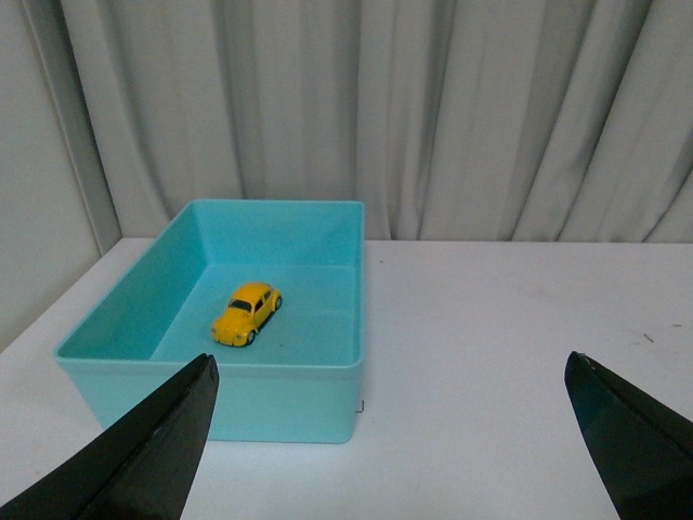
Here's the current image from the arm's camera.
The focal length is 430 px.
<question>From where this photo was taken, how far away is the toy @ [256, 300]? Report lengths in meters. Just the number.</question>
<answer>0.480</answer>
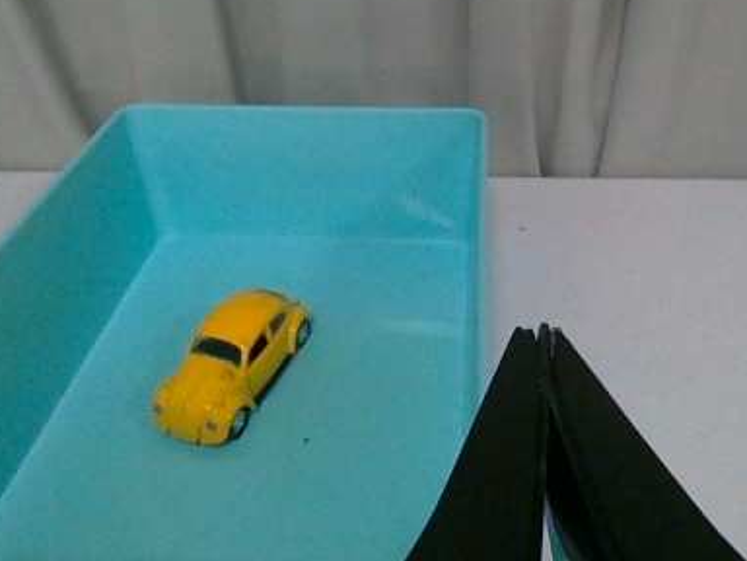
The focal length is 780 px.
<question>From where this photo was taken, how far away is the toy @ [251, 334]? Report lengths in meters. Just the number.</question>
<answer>0.410</answer>
